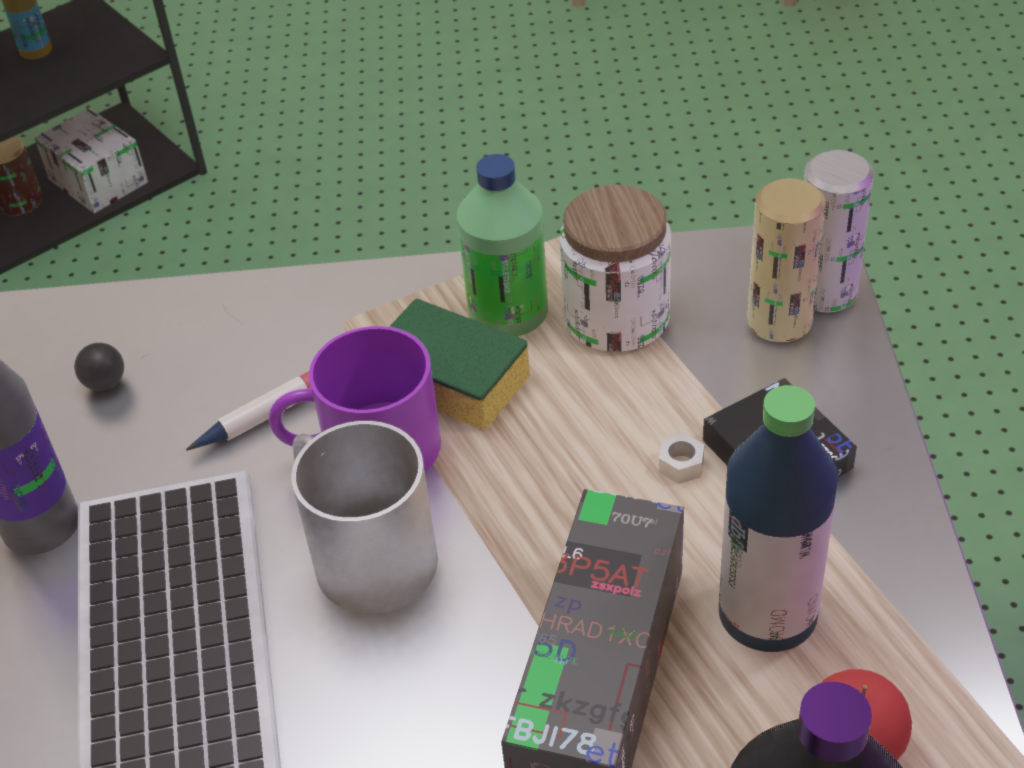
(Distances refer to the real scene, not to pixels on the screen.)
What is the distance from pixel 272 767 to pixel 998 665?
1.595 ft

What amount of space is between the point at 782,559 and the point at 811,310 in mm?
325

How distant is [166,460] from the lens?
118.5 centimetres

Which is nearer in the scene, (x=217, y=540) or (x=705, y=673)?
(x=705, y=673)

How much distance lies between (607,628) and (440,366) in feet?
0.995

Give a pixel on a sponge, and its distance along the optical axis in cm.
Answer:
(467,362), 118.2 cm

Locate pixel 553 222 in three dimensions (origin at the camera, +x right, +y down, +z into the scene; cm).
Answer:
(6.4, -25.0, 232.6)

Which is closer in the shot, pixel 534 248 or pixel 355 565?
pixel 355 565

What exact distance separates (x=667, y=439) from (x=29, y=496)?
472 mm

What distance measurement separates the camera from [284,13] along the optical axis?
2790 mm

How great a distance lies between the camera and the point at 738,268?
129.9 cm

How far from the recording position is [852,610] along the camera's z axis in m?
1.046

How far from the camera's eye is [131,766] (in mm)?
977

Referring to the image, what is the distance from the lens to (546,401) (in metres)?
1.203

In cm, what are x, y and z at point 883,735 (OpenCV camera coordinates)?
(22.7, 21.5, 92.0)

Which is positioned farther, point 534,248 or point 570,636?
point 534,248

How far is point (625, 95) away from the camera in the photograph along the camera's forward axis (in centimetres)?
254.5

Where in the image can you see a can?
[841,225]

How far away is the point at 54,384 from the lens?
1.252 metres
